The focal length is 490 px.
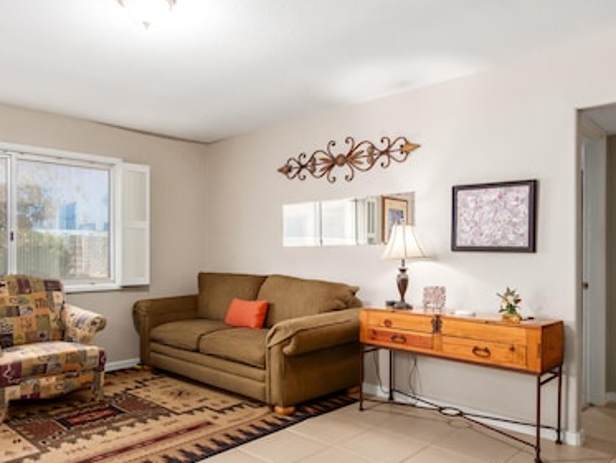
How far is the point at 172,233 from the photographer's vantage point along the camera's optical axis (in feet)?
18.3

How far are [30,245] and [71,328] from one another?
3.19 ft

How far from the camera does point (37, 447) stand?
115 inches

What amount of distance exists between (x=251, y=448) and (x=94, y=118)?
353 cm

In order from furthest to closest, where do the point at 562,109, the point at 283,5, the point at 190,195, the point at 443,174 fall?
the point at 190,195 > the point at 443,174 > the point at 562,109 > the point at 283,5

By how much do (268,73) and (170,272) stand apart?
2.77 metres

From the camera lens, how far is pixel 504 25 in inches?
115

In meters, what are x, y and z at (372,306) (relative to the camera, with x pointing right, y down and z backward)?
(0.56, 0.66, -4.24)

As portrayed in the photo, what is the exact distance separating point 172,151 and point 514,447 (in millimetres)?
4454

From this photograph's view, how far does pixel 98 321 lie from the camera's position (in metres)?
4.02

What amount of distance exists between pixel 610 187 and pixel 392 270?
1.97 meters

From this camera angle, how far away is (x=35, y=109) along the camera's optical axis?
4.51m

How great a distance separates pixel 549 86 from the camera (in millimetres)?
3293

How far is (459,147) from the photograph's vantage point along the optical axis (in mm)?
3729

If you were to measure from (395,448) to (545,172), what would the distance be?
6.65 ft

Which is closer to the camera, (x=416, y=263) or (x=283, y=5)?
(x=283, y=5)

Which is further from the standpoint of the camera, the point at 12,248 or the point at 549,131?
the point at 12,248

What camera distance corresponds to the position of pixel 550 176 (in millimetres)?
3258

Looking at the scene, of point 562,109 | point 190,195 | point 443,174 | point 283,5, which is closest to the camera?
point 283,5

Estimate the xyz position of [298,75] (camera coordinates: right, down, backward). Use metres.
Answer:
(-0.08, -1.15, -3.69)

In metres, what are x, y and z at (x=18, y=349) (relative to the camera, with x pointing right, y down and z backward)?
(-2.19, 0.90, -3.65)

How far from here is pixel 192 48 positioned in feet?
10.5
